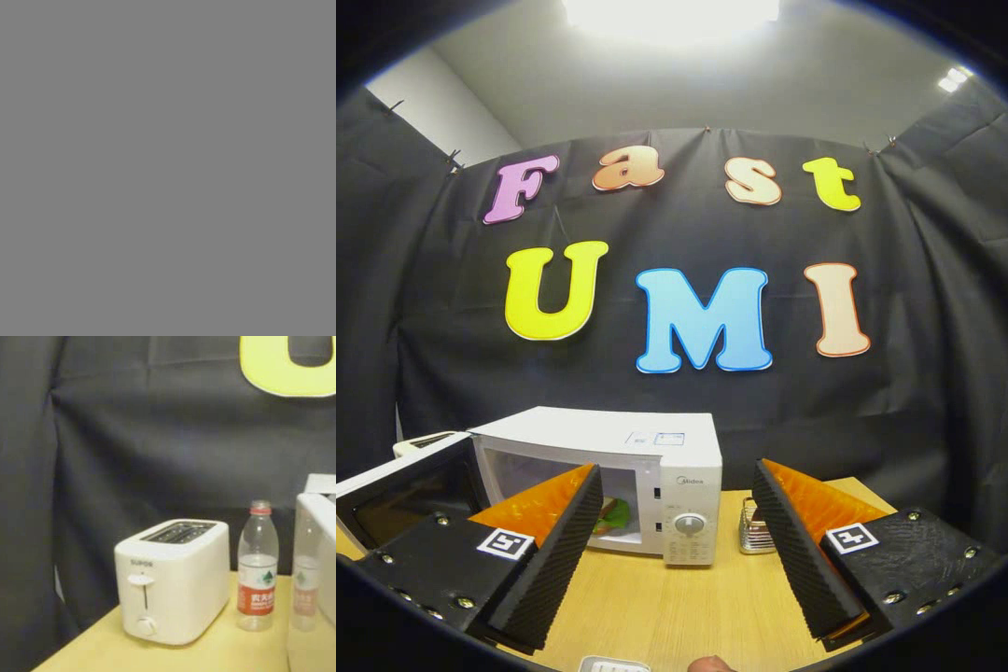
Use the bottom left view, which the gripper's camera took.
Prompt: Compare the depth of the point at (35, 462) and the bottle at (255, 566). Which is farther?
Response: point at (35, 462)

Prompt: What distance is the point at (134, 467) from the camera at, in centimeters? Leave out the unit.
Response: 88.7

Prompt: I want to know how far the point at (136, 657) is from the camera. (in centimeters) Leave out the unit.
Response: 49.0

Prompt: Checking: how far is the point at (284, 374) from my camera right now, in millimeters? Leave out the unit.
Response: 750

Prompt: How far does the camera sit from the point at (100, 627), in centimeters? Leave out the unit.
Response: 59.0

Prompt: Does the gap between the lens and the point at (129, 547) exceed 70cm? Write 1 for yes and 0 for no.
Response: 0

